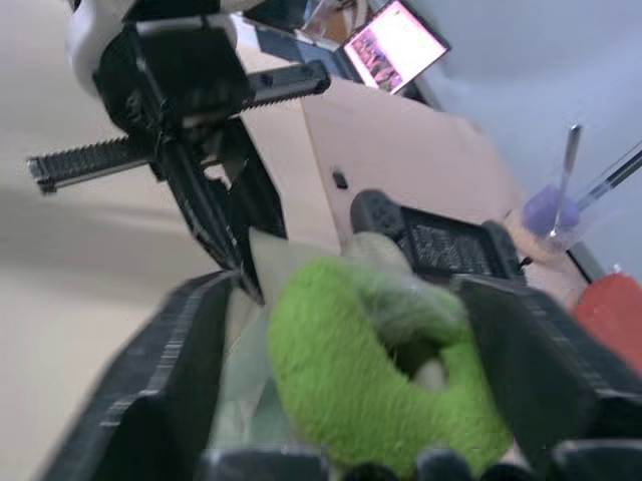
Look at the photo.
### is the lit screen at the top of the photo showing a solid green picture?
no, the lit screen shows a mostly pink and pale picture.

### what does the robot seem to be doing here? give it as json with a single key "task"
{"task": "grasping or handling a soft item on a table"}

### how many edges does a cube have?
12 edges

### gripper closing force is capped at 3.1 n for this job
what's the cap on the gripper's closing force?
the closing force is capped at 3.1 n.

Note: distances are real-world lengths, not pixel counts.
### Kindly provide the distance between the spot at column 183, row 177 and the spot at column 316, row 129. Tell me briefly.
Just about 0.390 m.

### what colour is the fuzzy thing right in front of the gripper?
it's bright lime green.

